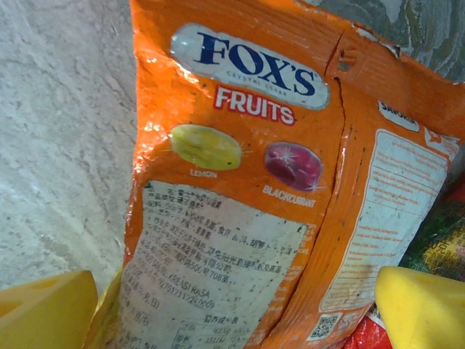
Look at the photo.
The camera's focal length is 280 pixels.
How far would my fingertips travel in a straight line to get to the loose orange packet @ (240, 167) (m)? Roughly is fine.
roughly 0.04 m

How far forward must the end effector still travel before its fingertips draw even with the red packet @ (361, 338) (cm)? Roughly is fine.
2 cm or so.

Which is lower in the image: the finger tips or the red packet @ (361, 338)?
The red packet @ (361, 338) is lower in the image.

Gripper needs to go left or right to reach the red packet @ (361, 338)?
Right, as far as I can tell.

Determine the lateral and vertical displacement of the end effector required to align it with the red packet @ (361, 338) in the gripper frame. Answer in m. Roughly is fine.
Move the gripper 0.06 m right and 0.06 m down.

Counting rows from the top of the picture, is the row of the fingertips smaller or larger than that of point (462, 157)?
The row number is larger for the fingertips.

